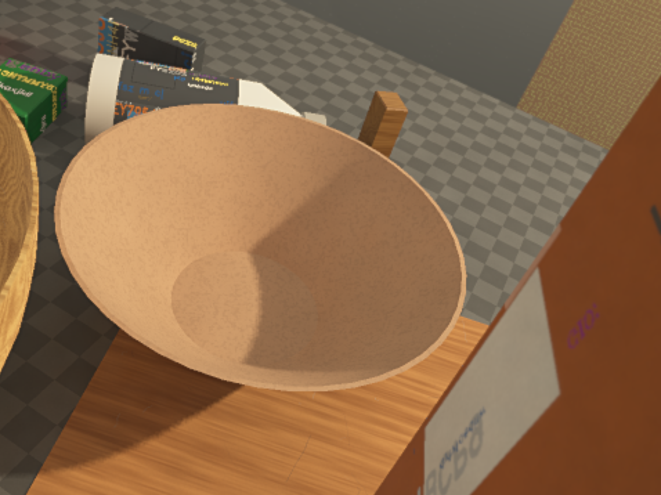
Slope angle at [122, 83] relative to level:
31°
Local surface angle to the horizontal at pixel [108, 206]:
49°
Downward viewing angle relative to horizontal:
40°
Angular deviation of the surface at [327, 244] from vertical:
43°
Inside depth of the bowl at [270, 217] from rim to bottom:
2.2 inches
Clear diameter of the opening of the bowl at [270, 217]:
6.8 inches
